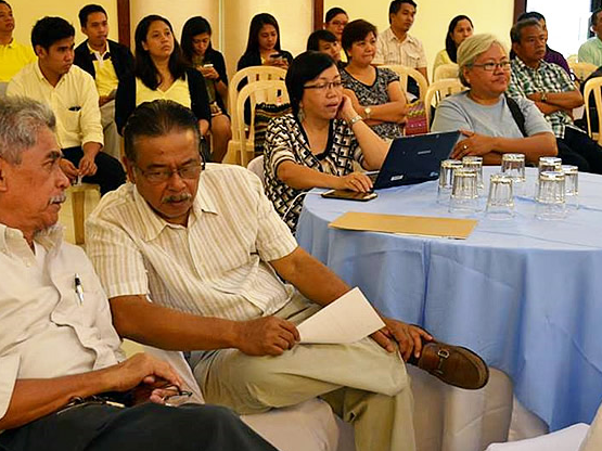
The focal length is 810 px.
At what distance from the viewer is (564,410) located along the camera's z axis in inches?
83.0

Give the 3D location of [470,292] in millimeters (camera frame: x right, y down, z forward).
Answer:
(429, 169, 2069)

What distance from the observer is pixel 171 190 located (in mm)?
1972

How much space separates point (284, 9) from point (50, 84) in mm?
4190

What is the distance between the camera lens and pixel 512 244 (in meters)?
2.06

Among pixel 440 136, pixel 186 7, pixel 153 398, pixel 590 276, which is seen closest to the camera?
pixel 153 398

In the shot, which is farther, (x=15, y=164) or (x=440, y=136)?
(x=440, y=136)

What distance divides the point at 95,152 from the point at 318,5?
4583mm

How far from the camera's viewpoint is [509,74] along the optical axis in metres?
3.49

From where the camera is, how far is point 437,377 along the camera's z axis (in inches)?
82.5

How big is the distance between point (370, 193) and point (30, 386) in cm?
145

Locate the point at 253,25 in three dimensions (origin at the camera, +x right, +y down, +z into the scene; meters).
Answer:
(-0.38, -1.58, 6.38)

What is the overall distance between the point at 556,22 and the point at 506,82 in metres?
7.15

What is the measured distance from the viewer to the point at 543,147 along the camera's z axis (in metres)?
3.47

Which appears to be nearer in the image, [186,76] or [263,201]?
[263,201]

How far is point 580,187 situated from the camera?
2.82 metres

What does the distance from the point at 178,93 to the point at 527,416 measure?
3353 mm

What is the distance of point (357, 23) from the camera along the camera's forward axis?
16.3 feet

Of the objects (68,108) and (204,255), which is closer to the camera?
(204,255)

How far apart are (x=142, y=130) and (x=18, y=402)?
75cm

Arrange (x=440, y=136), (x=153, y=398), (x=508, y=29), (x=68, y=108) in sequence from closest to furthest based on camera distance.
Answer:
1. (x=153, y=398)
2. (x=440, y=136)
3. (x=68, y=108)
4. (x=508, y=29)

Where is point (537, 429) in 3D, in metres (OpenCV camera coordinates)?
(0.61, 0.53, 2.12)

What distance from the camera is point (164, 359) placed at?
6.34 feet
